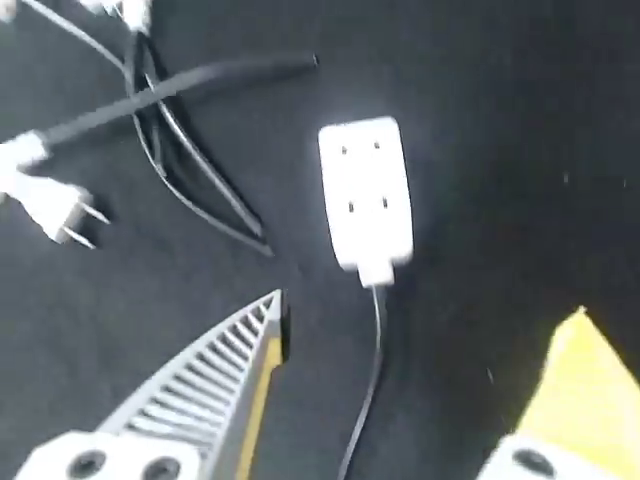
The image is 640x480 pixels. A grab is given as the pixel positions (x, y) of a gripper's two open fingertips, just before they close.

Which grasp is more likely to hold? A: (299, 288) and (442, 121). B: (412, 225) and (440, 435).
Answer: A

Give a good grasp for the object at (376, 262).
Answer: [[305, 220], [437, 205]]

